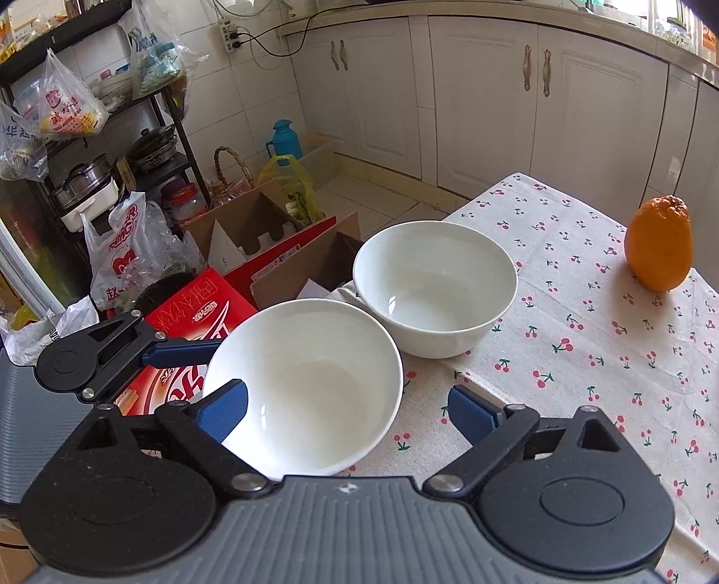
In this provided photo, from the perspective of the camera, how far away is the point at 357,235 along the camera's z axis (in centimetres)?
75.3

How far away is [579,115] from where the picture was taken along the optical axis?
24.62 inches

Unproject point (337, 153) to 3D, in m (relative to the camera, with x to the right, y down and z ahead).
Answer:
(-0.052, -0.782, 1.569)

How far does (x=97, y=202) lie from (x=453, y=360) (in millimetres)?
1175

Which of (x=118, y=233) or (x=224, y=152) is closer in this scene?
(x=118, y=233)

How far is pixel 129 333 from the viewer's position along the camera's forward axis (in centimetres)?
18.1

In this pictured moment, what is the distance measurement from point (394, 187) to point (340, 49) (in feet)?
2.226

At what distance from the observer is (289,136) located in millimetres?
1384

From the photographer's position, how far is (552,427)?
7.6 centimetres

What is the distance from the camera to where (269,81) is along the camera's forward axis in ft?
4.407

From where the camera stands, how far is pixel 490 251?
22.4cm

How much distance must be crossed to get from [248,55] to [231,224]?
39.10 inches

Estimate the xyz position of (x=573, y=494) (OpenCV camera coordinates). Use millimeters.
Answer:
(41, 34, 44)

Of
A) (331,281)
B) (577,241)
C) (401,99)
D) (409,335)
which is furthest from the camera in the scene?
(401,99)

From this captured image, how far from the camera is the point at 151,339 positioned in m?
0.180

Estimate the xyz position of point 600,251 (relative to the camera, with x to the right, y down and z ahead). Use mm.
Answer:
(262, -59, 272)

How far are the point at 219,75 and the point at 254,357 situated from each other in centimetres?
156.5

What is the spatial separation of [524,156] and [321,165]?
0.976m

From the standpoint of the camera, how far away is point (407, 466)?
7.17 inches

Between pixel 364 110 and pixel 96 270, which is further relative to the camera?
pixel 364 110

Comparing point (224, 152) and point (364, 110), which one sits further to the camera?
point (224, 152)

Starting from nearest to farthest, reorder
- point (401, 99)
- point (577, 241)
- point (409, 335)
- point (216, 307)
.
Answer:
1. point (409, 335)
2. point (577, 241)
3. point (216, 307)
4. point (401, 99)

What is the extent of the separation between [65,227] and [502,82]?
4.931 ft
